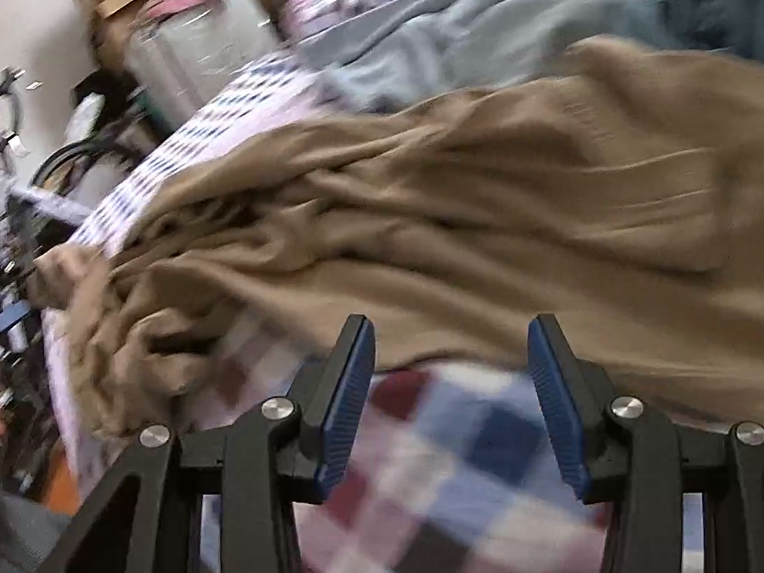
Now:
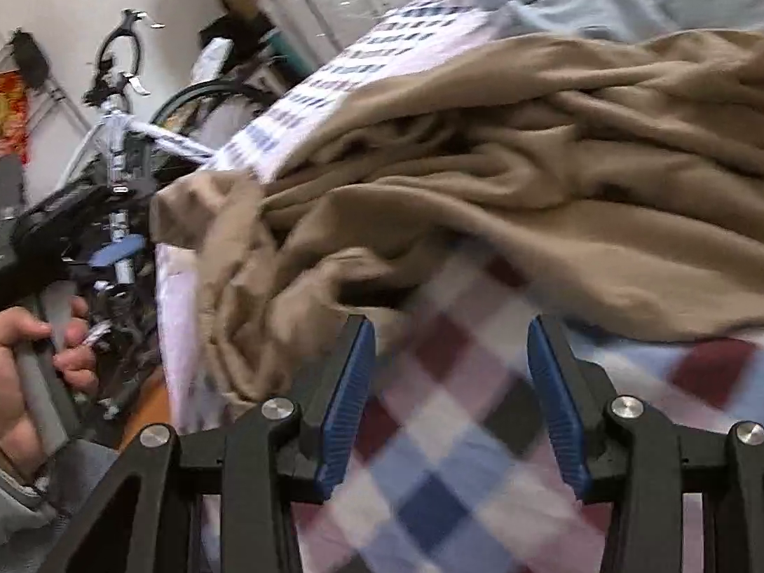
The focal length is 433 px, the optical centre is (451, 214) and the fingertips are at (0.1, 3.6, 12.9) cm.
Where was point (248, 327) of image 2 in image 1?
[108, 375]
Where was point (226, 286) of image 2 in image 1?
[87, 344]
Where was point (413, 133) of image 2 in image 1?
[205, 214]
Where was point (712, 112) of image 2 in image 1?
[433, 175]
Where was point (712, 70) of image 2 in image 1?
[422, 143]
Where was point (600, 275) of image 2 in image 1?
[324, 322]
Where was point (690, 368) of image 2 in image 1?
[380, 391]
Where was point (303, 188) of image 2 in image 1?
[137, 261]
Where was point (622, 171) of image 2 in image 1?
[354, 235]
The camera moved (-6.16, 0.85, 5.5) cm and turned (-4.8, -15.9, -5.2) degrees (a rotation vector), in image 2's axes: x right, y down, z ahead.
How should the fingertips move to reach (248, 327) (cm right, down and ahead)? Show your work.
In image 1: (108, 375)
Lens distortion: too large to triangulate
Depth ~ 20.7 cm
Right of the camera ~ -10.8 cm
Down from the camera ~ 6.0 cm
Offset = (right, down, depth) - fingertips = (-10.8, 6.0, 20.7) - (0.1, 3.6, 12.9) = (-10.9, 2.4, 7.8) cm
Would the fingertips close on that exact spot? no
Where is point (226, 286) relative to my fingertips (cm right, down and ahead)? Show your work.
In image 1: (87, 344)
Lens distortion: too large to triangulate
Depth ~ 21.2 cm
Right of the camera ~ -12.4 cm
Down from the camera ~ 3.9 cm
Offset = (right, down, depth) - fingertips = (-12.4, 3.9, 21.2) - (0.1, 3.6, 12.9) = (-12.5, 0.3, 8.3) cm
Would the fingertips close on that exact spot? no
